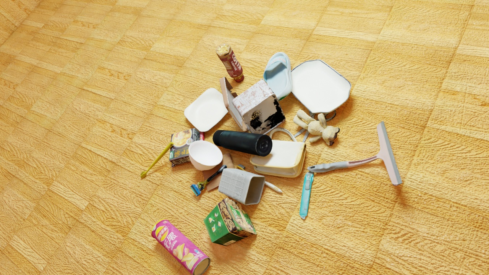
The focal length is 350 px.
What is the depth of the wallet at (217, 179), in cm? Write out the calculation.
Edges: (205, 188), (233, 163)
Physical span parallel to the image plane ≈ 12.7 cm
Span in pixels = √((233 − 205)² + (188 − 163)²) = 38 px
Depth = focal length × physical span ÷ span in pixels = 350 × 12.7 ÷ 38 = 117.0 cm
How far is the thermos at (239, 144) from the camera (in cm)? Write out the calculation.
Edges: (212, 137), (272, 147)
Physical span parallel to the image plane ≈ 20.0 cm
Span in pixels = √((272 − 212)² + (147 − 137)²) = 61 px
Depth = focal length × physical span ÷ span in pixels = 350 × 20.0 ÷ 61 = 114.8 cm
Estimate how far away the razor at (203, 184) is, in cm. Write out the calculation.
Edges: (192, 190), (227, 167)
Physical span parallel to the image plane ≈ 14.0 cm
Span in pixels = √((227 − 192)² + (190 − 167)²) = 42 px
Depth = focal length × physical span ÷ span in pixels = 350 × 14.0 ÷ 42 = 116.7 cm
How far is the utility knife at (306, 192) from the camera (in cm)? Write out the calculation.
Edges: (310, 171), (302, 218)
Physical span parallel to the image plane ≈ 14.3 cm
Span in pixels = √((310 − 302)² + (218 − 171)²) = 48 px
Depth = focal length × physical span ÷ span in pixels = 350 × 14.3 ÷ 48 = 104.3 cm
